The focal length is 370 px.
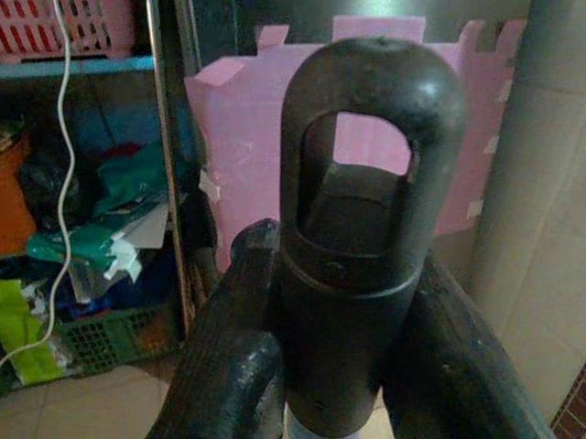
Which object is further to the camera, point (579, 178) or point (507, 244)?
point (507, 244)

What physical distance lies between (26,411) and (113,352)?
0.241m

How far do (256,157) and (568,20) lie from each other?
0.554 m

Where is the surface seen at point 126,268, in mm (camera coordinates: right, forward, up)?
(-333, 741, -110)

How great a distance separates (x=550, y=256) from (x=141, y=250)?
0.819 meters

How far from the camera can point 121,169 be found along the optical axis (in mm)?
854

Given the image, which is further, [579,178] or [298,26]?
[579,178]

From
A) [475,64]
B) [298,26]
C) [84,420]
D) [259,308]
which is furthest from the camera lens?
[84,420]

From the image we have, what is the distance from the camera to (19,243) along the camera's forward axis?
736 mm

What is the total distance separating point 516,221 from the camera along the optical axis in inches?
29.50

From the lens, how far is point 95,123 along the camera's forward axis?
0.971m

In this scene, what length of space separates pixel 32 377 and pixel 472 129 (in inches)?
44.25

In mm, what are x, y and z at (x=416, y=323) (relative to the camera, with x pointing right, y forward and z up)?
(21, 63, -19)

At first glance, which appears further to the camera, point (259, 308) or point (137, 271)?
point (137, 271)

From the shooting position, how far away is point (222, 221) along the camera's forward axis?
0.594 meters

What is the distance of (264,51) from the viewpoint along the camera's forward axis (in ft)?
1.648

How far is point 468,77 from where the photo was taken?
60.6cm

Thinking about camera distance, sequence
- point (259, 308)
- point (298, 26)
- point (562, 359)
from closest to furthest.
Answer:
point (259, 308) → point (298, 26) → point (562, 359)

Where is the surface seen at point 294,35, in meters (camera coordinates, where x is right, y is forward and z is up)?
(0.002, 0.505, 0.243)

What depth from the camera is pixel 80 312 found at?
0.846 meters

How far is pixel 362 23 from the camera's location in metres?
0.524

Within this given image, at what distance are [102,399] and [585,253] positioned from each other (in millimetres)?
1094

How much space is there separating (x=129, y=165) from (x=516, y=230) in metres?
0.865
